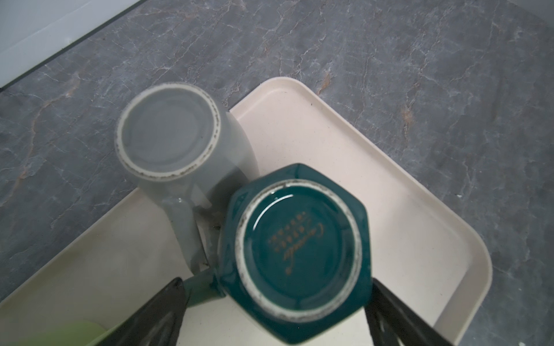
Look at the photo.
fingertips to the mug at (183, 149), full move in tool frame pls -> 4.5 centimetres left, then 5.5 centimetres up, then 2.8 centimetres forward.
What's the sideways correction so the jaws line up with the beige tray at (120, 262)? -> 14.2 centimetres left.
Forward distance along the gripper's axis, fingertips to the beige tray? -> 6.2 centimetres.
